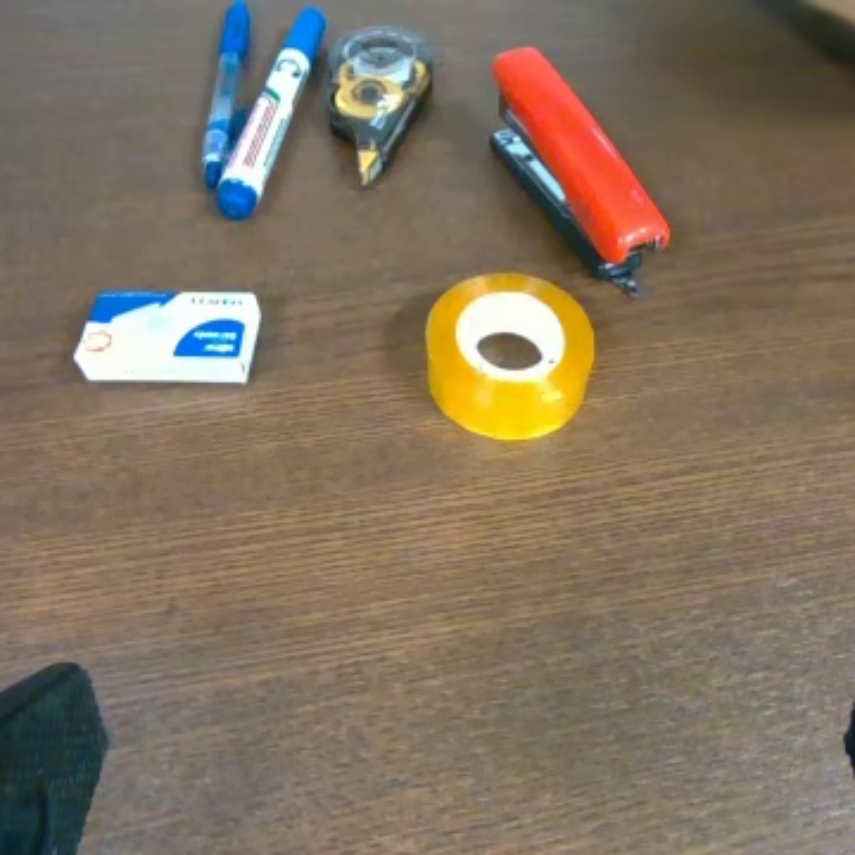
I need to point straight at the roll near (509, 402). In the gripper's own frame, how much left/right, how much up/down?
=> right by 0.7 centimetres, down by 2.4 centimetres
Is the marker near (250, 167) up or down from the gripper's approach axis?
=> up
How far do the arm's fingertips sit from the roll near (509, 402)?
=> 14.6 centimetres
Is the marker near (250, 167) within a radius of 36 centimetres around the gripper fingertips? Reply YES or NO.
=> YES
